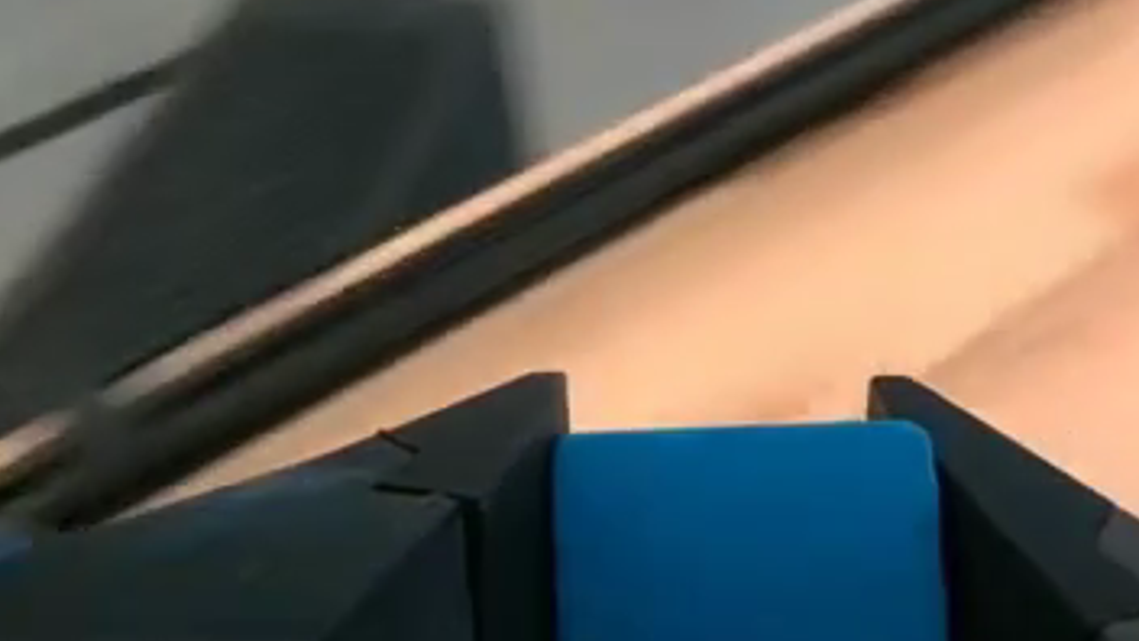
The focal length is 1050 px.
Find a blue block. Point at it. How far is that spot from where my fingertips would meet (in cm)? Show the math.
Where the fingertips would meet: pixel (709, 434), depth: about 11.0 cm
Blue block: pixel (749, 623), depth: about 7.6 cm
Forward = object depth - fingertip depth = 7.6 - 11.0 = -3.4 cm
Right of the fingertips: about 0.0 cm
Down from the fingertips: about 0.8 cm
Straight-line distance = sqrt(forward^2 + right^2 + down^2) = sqrt((-3.4)^2 + 0.0^2 + 0.8^2) = 3.5 cm
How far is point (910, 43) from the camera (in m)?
0.371
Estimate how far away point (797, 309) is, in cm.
32.4
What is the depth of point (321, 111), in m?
0.779
